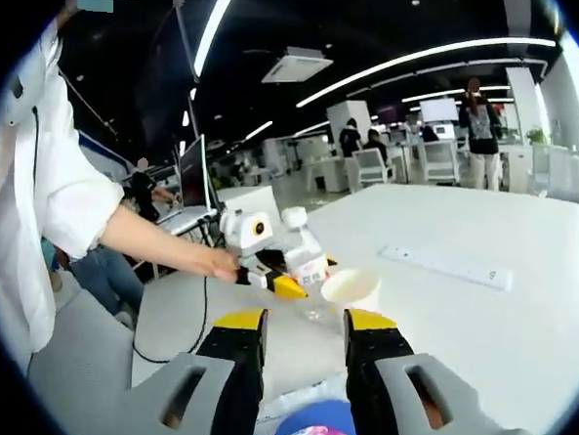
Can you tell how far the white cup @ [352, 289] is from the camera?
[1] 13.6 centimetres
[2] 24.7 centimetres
[2]

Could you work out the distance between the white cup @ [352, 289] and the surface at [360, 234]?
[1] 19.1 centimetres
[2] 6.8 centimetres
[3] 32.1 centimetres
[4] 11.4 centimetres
[3]

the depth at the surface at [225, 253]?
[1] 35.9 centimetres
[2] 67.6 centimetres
[1]

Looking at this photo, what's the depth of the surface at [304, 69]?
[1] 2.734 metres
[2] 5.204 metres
[1]

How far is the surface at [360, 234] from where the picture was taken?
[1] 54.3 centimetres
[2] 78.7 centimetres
[1]

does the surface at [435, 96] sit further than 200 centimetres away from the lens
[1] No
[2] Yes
[2]

